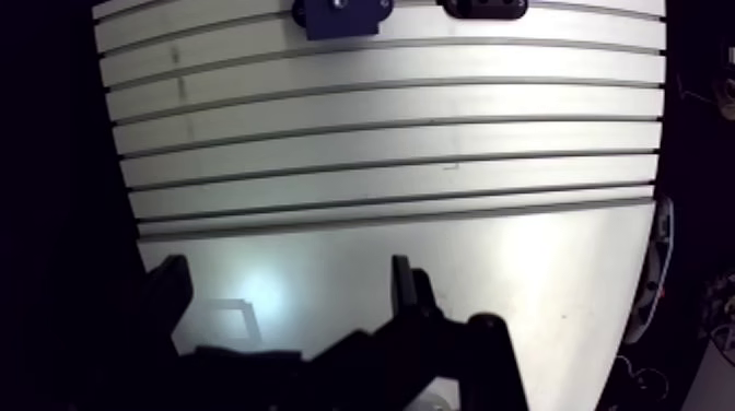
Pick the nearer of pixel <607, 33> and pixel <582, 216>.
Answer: pixel <607, 33>
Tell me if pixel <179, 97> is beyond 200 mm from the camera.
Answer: yes
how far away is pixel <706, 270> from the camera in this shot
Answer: 1691 mm
